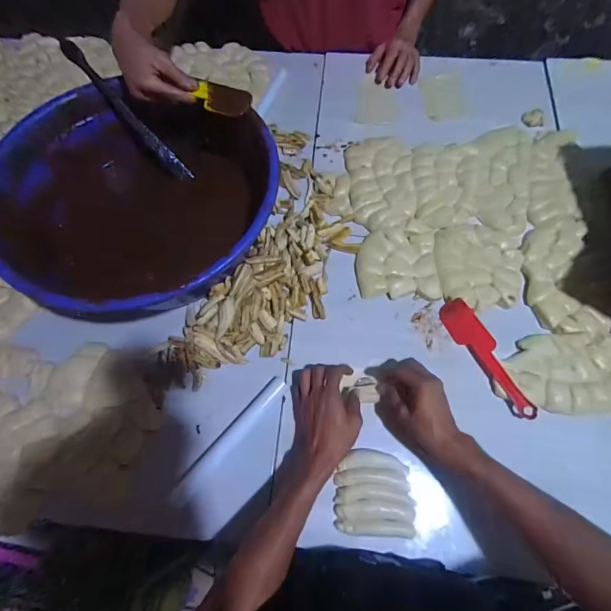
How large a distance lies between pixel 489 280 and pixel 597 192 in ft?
1.059

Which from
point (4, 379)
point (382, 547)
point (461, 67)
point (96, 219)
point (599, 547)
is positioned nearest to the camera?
point (599, 547)

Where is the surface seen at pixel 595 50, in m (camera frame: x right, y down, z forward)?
(0.924, -0.811, 1.102)

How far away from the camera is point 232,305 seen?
21.39 inches

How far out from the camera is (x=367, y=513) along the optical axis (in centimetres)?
45.7

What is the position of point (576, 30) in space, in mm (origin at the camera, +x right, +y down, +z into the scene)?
(837, -848, 1069)

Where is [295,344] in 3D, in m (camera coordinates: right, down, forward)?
(-0.016, 0.064, 0.564)

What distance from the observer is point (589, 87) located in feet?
2.733

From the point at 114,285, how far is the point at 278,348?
0.313 m

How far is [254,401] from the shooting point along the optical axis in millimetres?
533

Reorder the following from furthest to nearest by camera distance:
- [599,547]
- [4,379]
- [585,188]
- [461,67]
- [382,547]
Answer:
[461,67] > [585,188] > [4,379] > [382,547] > [599,547]

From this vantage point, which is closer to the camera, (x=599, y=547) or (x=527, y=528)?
(x=599, y=547)

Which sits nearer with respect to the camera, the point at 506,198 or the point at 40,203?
the point at 40,203

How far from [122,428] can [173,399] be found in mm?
85

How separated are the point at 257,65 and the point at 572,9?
0.981 meters

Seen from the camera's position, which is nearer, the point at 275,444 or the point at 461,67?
the point at 275,444

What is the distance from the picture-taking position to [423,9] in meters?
0.773

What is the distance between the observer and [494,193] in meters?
0.643

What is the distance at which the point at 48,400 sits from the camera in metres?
0.511

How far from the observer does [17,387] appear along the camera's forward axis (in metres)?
0.517

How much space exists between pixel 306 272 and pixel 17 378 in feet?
1.546

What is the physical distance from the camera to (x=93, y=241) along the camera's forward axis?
59.0 cm

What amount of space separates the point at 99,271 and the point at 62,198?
0.127 meters
